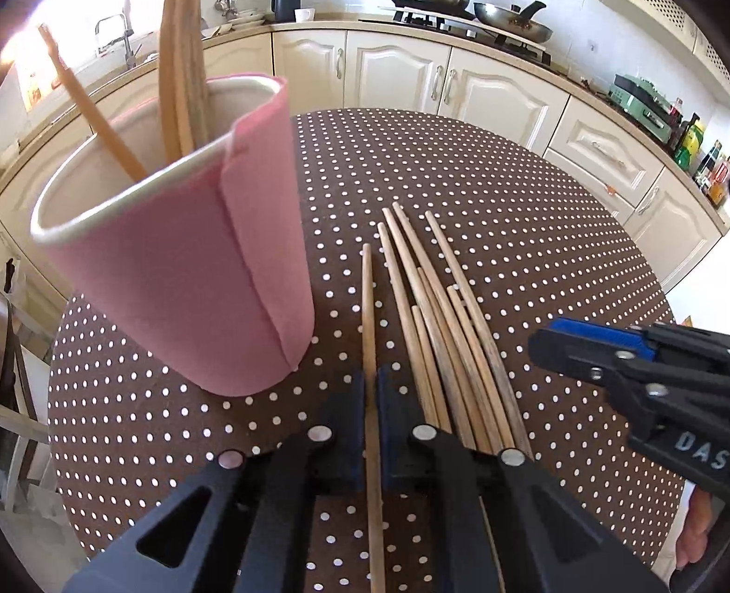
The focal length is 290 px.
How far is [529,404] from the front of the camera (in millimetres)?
116

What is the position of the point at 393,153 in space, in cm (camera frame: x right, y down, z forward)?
(2.5, -12.3, 22.5)

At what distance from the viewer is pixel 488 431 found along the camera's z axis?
104 millimetres

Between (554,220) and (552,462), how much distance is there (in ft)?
0.636

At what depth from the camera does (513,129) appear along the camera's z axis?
0.774m

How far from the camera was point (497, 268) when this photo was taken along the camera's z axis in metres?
0.162

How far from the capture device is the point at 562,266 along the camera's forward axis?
0.564 feet

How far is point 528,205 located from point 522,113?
2.739 ft

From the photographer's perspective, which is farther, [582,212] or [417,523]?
[582,212]

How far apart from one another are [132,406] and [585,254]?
12.64 inches

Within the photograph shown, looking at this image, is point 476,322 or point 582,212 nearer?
point 476,322

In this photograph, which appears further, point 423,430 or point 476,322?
point 476,322

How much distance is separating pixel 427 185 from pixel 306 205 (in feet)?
0.302

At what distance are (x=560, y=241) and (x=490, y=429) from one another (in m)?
0.165

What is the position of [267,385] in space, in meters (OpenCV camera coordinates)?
(-0.041, 0.037, 0.111)

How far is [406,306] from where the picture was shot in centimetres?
14.3

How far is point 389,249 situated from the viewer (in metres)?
0.162

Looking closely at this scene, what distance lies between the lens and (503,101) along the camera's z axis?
71.4 cm

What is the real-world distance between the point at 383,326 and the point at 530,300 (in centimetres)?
9.1

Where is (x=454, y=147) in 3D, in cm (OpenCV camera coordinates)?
(8.8, -15.0, 24.9)

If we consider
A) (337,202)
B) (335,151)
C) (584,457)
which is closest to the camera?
(584,457)

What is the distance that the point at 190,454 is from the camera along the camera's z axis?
9.3 centimetres

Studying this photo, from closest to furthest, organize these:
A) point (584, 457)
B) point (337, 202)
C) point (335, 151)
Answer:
point (584, 457)
point (337, 202)
point (335, 151)
